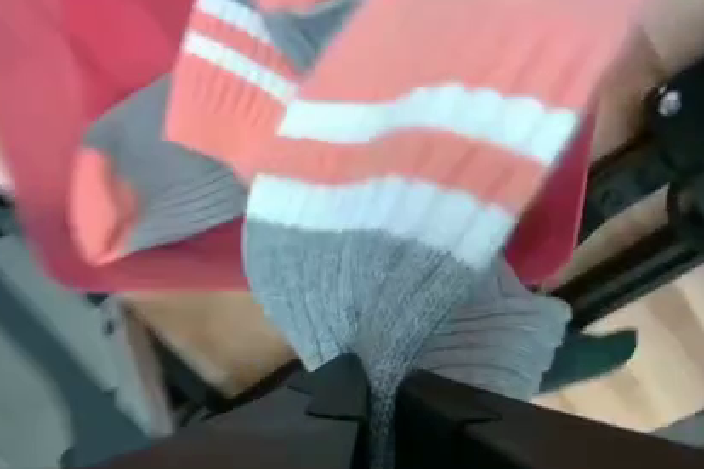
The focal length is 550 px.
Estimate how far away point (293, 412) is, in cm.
6.8
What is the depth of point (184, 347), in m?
0.373
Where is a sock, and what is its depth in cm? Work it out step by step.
Pixel: (157, 192)
Endpoints: (102, 116), (174, 239)
Apparent span = √((174 − 102)² + (239 − 116)²) = 143 px
Physical span ≈ 7.6 cm
Depth = focal length × physical span ÷ apparent span = 550 × 7.6 ÷ 143 = 29.2 cm
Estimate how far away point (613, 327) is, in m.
0.321
